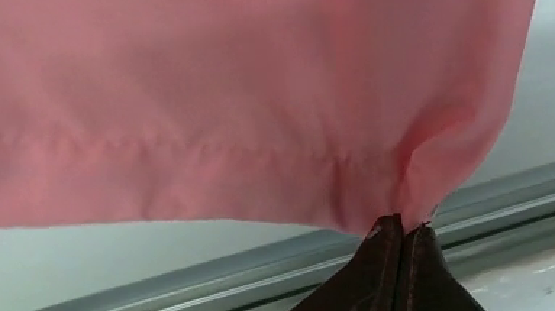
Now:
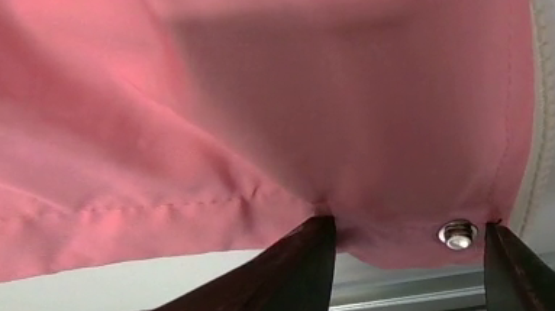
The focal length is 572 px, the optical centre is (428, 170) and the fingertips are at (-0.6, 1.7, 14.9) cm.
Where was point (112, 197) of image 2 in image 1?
[226, 134]
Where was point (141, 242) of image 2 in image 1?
[235, 196]
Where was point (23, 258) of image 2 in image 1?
[125, 196]
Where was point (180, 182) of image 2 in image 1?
[289, 129]
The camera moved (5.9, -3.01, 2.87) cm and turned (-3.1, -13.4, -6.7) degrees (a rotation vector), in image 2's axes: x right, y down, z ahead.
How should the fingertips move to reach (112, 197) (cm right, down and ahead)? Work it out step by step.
Same point in image 1: (226, 134)
Lens distortion: small
Corrected for the turn = (226, 134) rotated by (3.1, 13.4, 6.7) degrees = (373, 91)
Parallax in x = 373 - 112 = 261 px
Pixels from centre = 373 - 428 = -55 px
Depth = (focal length * move right - pixels from centre * move ahead) / parallax = (572 * 5.9 - (-55) * 2.87) / 261 = (3374.8 - (-157.85)) / 261 = 3532.65 / 261 = 13.5 cm
Right of the camera = (x - centre x) * depth / focal length = (112 - 428) * 13.5 / 572 = -7.5 cm
Down from the camera = (y - centre y) * depth / focal length = (197 - 170) * 13.5 / 572 = 0.6 cm
Offset = (right, down, depth) - fingertips = (-7.5, 0.6, 13.5) - (-0.6, 1.7, 14.9) = (-6.9, -1.1, -1.4) cm
Would closing now pinch that exact spot? no
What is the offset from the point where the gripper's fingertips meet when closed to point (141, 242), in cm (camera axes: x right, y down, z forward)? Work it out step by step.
Same point in image 1: (235, 196)
Lens distortion: small
Corrected for the turn = (235, 196) rotated by (3.1, 13.4, 6.7) degrees = (375, 150)
Parallax in x = 375 - 141 = 234 px
Pixels from centre = 375 - 428 = -53 px
Depth = (focal length * move right - pixels from centre * move ahead) / parallax = (572 * 5.9 - (-53) * 2.87) / 234 = (3374.8 - (-152.11)) / 234 = 3526.91 / 234 = 15.1 cm
Right of the camera = (x - centre x) * depth / focal length = (141 - 428) * 15.1 / 572 = -7.6 cm
Down from the camera = (y - centre y) * depth / focal length = (242 - 170) * 15.1 / 572 = 1.9 cm
Offset = (right, down, depth) - fingertips = (-7.6, 1.9, 15.1) - (-0.6, 1.7, 14.9) = (-7.0, 0.2, 0.2) cm
Would closing now pinch that exact spot? no
